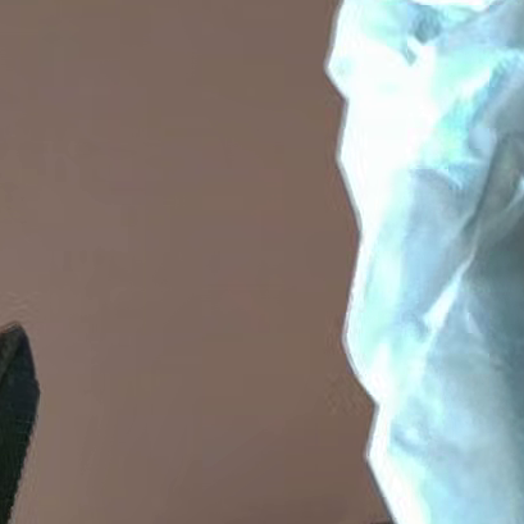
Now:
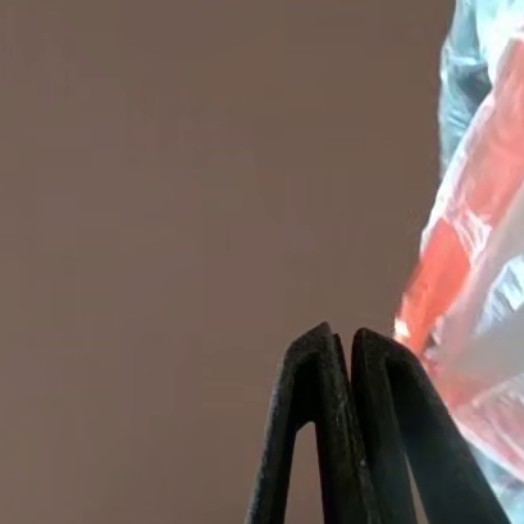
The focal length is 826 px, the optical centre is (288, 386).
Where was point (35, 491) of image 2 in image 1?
[85, 487]
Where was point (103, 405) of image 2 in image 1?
[140, 389]
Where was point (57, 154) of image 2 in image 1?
[39, 116]
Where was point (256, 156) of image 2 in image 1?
[265, 80]
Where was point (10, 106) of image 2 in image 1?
out of view
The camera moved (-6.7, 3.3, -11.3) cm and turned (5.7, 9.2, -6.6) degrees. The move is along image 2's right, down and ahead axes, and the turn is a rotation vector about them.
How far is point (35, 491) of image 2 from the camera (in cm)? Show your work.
Match in image 1: (85, 487)
Lens distortion: small
With the camera's turn undone = (85, 487) rotated by (-5.7, -9.2, 6.6) degrees = (-84, 546)
Disparity in x = -84 − 35 = -119 px
Pixels from centre = -84 − 288 = -372 px
Depth = (focal length × move right − pixels from centre × move ahead) ÷ disparity = (826 × (-6.7) − (-372) × (-11.3)) ÷ (-119) = (-5534.2 − 4203.6) ÷ (-119) = -9737.8 ÷ (-119) = 81.8 cm
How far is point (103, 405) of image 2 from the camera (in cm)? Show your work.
Match in image 1: (140, 389)
Lens distortion: small
With the camera's turn undone = (140, 389) rotated by (-5.7, -9.2, 6.6) degrees = (-7, 448)
Disparity in x = -7 − 103 = -110 px
Pixels from centre = -7 − 288 = -295 px
Depth = (focal length × move right − pixels from centre × move ahead) ÷ disparity = (826 × (-6.7) − (-295) × (-11.3)) ÷ (-110) = (-5534.2 − 3333.5) ÷ (-110) = -8867.7 ÷ (-110) = 80.6 cm
